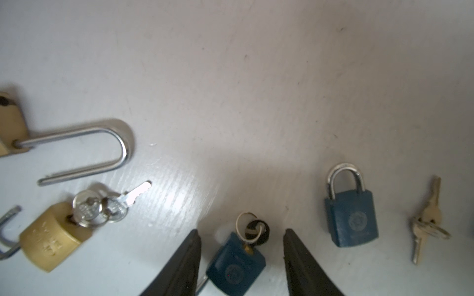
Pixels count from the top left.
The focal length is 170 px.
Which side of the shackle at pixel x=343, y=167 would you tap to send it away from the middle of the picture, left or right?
left
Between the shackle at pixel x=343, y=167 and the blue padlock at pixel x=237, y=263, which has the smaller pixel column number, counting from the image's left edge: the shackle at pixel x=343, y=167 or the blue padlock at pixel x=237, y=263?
the blue padlock
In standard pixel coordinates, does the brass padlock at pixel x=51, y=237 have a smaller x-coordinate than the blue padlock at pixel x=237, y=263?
yes
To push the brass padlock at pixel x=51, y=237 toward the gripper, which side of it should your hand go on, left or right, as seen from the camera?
left
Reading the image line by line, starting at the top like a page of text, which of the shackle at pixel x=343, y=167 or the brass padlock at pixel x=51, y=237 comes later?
the brass padlock
